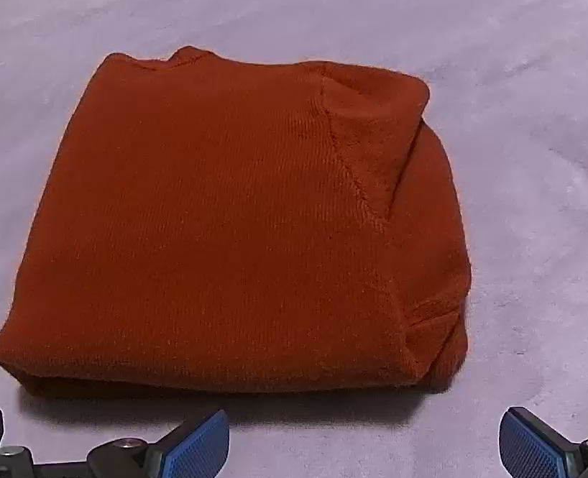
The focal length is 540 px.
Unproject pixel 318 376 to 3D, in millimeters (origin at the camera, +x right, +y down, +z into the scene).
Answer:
(10, 55, 211)

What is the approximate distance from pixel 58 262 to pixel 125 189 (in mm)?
50

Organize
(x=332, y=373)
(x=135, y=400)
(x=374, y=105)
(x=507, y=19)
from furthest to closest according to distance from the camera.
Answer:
(x=507, y=19) → (x=374, y=105) → (x=135, y=400) → (x=332, y=373)

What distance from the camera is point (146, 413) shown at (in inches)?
9.36

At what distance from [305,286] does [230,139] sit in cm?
10.2

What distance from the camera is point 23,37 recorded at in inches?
20.02

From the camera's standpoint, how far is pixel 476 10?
0.435 m

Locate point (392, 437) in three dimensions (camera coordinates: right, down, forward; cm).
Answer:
(4.1, 8.6, 21.8)

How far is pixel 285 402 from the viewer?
0.765ft

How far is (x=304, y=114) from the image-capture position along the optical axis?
11.46 inches

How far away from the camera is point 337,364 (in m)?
0.209

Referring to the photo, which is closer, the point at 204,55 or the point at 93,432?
the point at 93,432

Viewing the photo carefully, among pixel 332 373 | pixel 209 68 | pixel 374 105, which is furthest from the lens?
pixel 209 68

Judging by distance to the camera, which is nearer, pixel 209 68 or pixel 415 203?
pixel 415 203

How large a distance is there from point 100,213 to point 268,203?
0.085 m

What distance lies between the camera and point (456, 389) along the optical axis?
0.228m

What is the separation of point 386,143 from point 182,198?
0.348ft

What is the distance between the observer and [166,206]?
0.830 feet

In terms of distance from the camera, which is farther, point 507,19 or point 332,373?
point 507,19

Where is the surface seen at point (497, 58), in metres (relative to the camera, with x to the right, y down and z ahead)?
(0.156, -0.146, 0.385)

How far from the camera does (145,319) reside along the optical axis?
8.72 inches

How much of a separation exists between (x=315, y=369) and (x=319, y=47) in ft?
0.941

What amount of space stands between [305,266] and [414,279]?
0.048 meters
